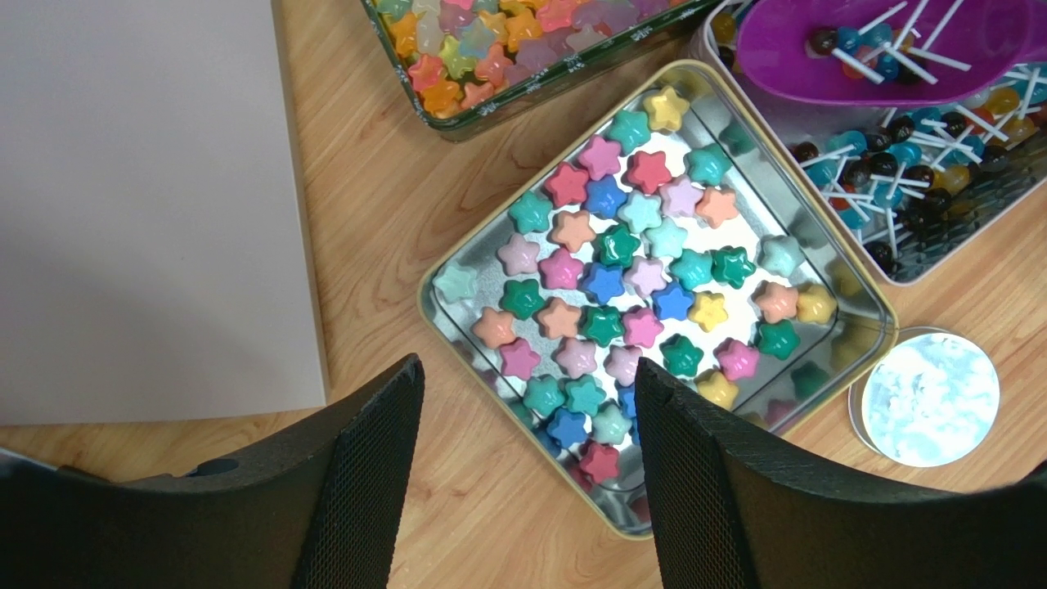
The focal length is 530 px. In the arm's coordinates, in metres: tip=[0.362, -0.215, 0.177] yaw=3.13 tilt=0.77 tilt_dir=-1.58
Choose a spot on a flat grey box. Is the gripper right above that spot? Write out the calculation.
Flat grey box: at (146, 195)
Where the gripper would land: (530, 305)
Error right in the picture: about -0.206 m
Error up in the picture: about 0.059 m
Picture right, in the arm's axes = (cos(yaw), sin(yaw)) = (cos(3.13), sin(3.13)) = (-1.000, 0.012)
Picture up, in the arm's axes = (-sin(yaw), cos(yaw)) = (-0.012, -1.000)
Move = error right * picture right + error up * picture up = -0.206 * (-1.000, 0.012) + 0.059 * (-0.012, -1.000) = (0.205, -0.061) m
New position = tip + move = (0.362, -0.215) + (0.205, -0.061) = (0.567, -0.276) m
Distance to move = sqrt(0.205^2 + (-0.061)^2) = 0.214 m
Lined up (within 0.02 m)? 0.214 >= 0.02, so no
